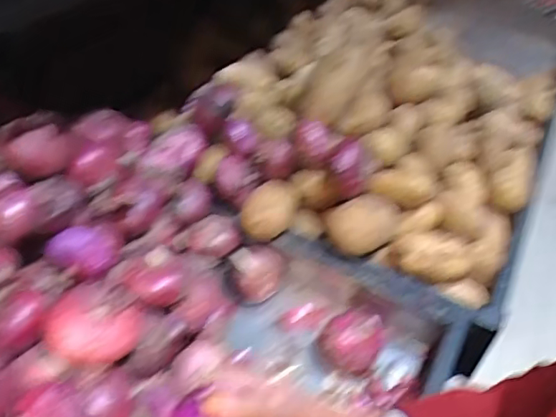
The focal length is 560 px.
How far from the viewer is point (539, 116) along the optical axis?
3.942 ft

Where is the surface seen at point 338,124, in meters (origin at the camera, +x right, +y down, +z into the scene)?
(0.100, -0.139, 0.922)

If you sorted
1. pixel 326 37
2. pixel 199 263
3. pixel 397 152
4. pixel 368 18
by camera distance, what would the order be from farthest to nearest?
pixel 368 18 → pixel 326 37 → pixel 397 152 → pixel 199 263

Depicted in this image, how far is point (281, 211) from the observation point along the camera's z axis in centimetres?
80.4

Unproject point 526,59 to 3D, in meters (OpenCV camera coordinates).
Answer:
(0.782, -0.470, 1.763)

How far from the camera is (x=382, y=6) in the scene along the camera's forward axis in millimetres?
1666

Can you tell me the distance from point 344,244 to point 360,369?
0.171 metres

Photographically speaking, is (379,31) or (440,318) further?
(379,31)

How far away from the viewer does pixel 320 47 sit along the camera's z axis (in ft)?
4.340

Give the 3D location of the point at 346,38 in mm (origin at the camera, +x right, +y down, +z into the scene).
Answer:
(168, -417, 1367)

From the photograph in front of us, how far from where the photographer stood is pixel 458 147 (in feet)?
3.258

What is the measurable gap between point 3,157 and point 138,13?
0.573 metres

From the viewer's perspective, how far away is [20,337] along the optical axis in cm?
56.2

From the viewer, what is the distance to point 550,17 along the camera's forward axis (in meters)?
1.846

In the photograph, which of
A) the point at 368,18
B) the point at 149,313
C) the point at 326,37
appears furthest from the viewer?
the point at 368,18

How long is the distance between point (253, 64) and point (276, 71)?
0.079 metres

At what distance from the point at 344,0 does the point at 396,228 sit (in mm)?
1073

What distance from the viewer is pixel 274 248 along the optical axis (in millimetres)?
820

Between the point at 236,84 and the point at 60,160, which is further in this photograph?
the point at 236,84

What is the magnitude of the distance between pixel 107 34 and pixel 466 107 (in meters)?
0.755

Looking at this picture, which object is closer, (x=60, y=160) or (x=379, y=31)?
(x=60, y=160)

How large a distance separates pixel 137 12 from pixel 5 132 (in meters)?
0.544

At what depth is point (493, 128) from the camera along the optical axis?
1056mm
